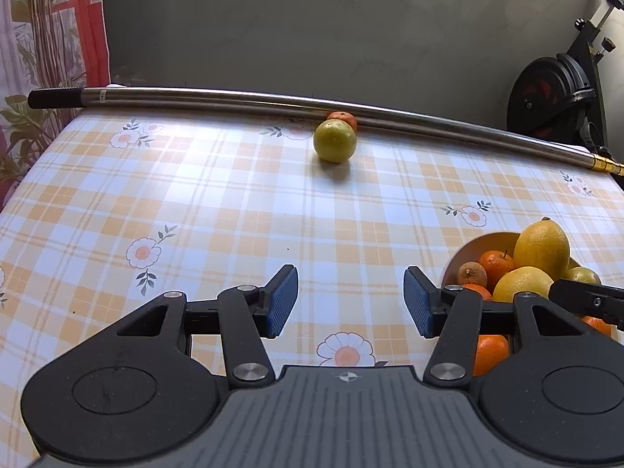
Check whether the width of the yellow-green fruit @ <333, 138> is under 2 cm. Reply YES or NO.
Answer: NO
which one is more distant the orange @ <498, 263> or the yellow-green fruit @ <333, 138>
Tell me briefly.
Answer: The yellow-green fruit, I'd say.
